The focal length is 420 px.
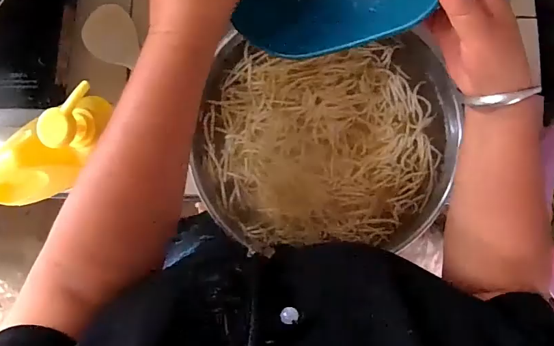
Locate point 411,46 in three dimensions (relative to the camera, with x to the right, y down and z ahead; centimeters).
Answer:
(16.0, -15.1, 46.8)

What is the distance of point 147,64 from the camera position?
276mm

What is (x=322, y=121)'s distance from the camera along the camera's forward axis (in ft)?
1.54

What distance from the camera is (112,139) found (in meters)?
0.26

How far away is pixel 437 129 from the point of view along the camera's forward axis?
47.9 cm

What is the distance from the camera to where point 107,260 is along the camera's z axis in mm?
239

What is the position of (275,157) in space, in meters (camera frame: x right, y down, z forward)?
(-0.001, -0.017, 0.471)

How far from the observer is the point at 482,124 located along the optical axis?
0.981 feet

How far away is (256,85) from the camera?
46.1 cm

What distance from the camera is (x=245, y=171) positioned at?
0.47 metres

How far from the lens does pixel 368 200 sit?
48.6 centimetres
